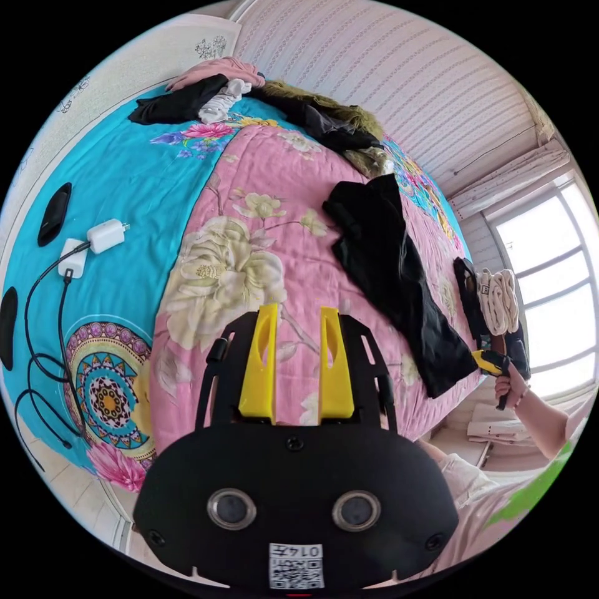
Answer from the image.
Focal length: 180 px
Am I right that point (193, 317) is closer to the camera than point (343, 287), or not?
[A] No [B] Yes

B

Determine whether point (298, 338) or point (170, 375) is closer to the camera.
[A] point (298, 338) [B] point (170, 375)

B

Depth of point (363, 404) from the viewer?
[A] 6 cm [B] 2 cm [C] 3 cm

A

